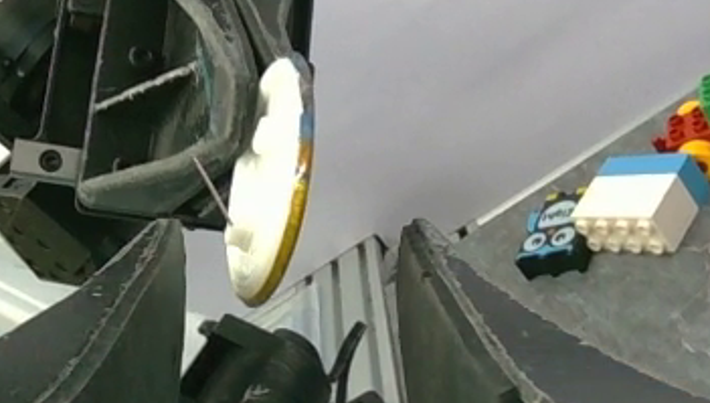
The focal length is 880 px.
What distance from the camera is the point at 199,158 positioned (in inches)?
6.71

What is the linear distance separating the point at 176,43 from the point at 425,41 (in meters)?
0.53

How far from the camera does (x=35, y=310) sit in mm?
494

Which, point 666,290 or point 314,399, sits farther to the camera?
point 666,290

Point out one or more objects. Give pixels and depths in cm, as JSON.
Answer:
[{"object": "little blue printed block", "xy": [555, 223], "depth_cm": 61.8}, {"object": "brooch", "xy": [274, 179], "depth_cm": 14.2}]

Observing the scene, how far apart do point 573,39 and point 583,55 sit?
0.02 m

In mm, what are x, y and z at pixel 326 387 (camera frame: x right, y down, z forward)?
(-17, 101, 489)

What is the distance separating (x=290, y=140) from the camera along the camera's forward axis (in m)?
0.14

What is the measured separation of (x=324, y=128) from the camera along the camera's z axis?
76.3 cm

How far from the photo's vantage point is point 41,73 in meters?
0.30

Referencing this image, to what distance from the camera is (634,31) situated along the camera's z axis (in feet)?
2.41

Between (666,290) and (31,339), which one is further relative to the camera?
(666,290)

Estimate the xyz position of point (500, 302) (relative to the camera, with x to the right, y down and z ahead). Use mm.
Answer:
(17, 12, 107)

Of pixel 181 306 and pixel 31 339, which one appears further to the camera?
pixel 181 306

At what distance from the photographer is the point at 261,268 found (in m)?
0.14

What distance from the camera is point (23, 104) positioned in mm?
311

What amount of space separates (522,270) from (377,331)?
130mm

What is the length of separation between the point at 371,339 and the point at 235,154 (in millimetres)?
535
